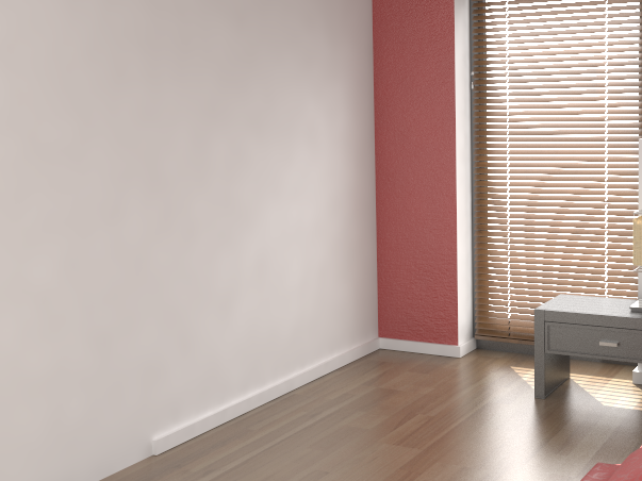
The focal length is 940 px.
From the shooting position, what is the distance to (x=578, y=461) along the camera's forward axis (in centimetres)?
362

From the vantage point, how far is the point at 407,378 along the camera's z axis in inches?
190

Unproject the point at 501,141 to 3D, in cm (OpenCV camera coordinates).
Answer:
(99, -54, 508)

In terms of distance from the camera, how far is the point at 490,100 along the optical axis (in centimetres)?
510

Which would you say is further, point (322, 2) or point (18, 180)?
point (322, 2)

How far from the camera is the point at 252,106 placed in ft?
14.1

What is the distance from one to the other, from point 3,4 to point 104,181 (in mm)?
740

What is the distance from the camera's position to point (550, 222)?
5.01 meters

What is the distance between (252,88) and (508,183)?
1.64m

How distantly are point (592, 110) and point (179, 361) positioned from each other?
247cm

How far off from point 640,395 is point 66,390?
8.50ft

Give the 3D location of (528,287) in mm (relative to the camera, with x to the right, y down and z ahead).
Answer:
(1133, 259, 5116)

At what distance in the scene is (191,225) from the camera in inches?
157

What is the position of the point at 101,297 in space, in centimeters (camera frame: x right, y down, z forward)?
(-81, 21, 358)

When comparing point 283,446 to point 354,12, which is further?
point 354,12

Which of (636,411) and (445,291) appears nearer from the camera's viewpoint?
(636,411)

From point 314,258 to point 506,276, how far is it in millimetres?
1126

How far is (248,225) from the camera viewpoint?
171 inches

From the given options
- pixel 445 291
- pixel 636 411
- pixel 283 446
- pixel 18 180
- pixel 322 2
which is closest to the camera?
pixel 18 180

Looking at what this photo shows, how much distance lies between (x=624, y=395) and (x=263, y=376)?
1700 millimetres

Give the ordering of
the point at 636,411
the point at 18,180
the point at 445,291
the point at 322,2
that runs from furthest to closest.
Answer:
the point at 445,291
the point at 322,2
the point at 636,411
the point at 18,180

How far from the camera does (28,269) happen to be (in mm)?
3278

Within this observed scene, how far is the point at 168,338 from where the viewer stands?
391 centimetres
